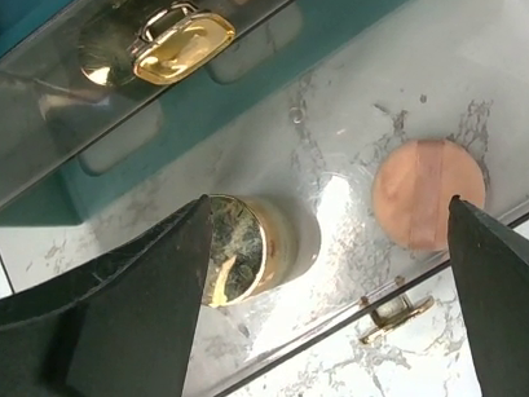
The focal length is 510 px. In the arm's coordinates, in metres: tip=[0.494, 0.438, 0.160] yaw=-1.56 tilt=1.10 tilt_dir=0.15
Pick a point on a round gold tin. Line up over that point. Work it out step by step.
Round gold tin: at (238, 247)
Spot straight below the gripper: (392, 229)
Offset right in the image ≈ -0.071 m
Offset up in the image ≈ -0.009 m
Image right, in the arm's axes = (cos(yaw), sin(yaw)) = (cos(-1.56), sin(-1.56)) = (0.011, -1.000)
Image up, in the arm's axes = (-sin(yaw), cos(yaw)) = (1.000, 0.011)
Move = offset right × image right + offset up × image up = -0.071 × (0.011, -1.000) + (-0.009) × (1.000, 0.011) = (-0.010, 0.071) m
Target = tip + move = (0.494, 0.438) + (-0.010, 0.071) = (0.484, 0.509) m
Length of the move = √((-0.010)² + 0.071²) = 0.072 m
Already lined up (within 0.02 m)? 0.072 ≥ 0.02, so no
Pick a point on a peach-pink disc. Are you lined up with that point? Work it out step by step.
Peach-pink disc: at (428, 192)
Spot straight below the gripper: (392, 229)
Offset right in the image ≈ 0.019 m
Offset up in the image ≈ 0.019 m
Image right, in the arm's axes = (cos(yaw), sin(yaw)) = (cos(-1.56), sin(-1.56)) = (0.011, -1.000)
Image up, in the arm's axes = (-sin(yaw), cos(yaw)) = (1.000, 0.011)
Move = offset right × image right + offset up × image up = 0.019 × (0.011, -1.000) + 0.019 × (1.000, 0.011) = (0.019, -0.019) m
Target = tip + move = (0.494, 0.438) + (0.019, -0.019) = (0.513, 0.419) m
Length of the move = √(0.019² + (-0.019)²) = 0.027 m
Lined up (within 0.02 m)? 0.027 ≥ 0.02, so no
